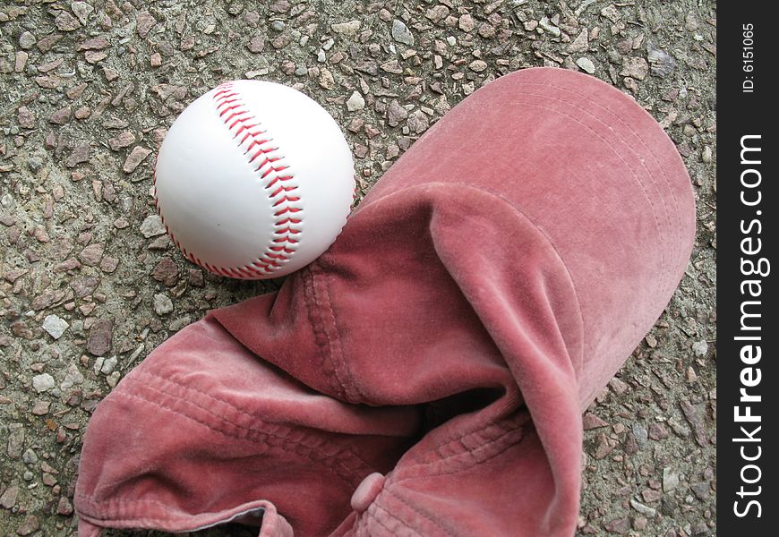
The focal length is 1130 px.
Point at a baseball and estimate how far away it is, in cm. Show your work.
Pixel: (253, 181)
Edge pixels: (175, 242), (332, 118)
Size in pixels = sqrt((332 - 175)**2 + (242 - 118)**2) = 200 px
Real size ~ 7.3 cm
Distance from the camera = focal length * real size / size in pixels = 1130 * 7.3 / 200 = 41.2 cm
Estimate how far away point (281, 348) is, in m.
0.452
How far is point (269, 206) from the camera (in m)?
0.408
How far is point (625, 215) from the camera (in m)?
0.445
